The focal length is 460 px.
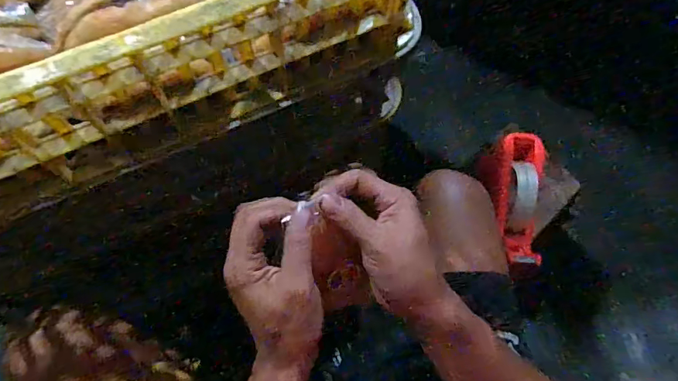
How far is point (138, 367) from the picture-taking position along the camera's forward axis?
0.43 m

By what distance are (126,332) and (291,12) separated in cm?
32.9

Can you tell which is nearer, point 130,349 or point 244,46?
point 244,46

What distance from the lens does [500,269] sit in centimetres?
56.9

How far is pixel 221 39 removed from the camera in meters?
0.32

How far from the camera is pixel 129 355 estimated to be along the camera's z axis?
1.407ft

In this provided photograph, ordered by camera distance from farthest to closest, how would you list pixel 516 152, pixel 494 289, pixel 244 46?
1. pixel 516 152
2. pixel 494 289
3. pixel 244 46

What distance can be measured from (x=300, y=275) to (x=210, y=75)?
17.1cm

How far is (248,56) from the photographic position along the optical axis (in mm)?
364

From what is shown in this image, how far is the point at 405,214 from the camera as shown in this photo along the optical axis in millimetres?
350

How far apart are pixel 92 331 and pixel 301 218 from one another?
0.771 ft

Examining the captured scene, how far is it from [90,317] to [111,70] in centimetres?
23.4

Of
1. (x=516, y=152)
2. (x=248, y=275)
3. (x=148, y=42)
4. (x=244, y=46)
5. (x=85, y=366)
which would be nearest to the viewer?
(x=148, y=42)

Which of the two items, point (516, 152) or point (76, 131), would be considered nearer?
point (76, 131)

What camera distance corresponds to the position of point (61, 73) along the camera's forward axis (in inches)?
10.62

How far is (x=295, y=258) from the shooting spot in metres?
0.33

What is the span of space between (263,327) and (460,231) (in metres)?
0.33

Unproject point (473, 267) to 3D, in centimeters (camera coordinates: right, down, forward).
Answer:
(16.6, 9.5, 56.6)

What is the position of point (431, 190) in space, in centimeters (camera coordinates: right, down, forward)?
(11.9, 0.0, 59.0)

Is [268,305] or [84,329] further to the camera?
[84,329]

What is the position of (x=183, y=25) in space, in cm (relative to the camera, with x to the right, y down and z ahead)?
(-9.7, -10.4, 28.8)

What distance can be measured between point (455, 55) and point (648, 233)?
1.278 feet

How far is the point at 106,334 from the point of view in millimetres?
419
